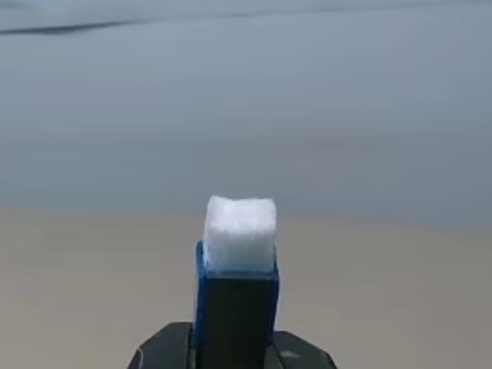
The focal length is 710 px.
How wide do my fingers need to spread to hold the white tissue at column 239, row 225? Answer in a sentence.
A grasp on the white tissue at column 239, row 225 requires a jaw opening of about 1.1 cm.
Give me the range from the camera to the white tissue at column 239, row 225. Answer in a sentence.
The camera is separated from the white tissue at column 239, row 225 by 11.4 cm.
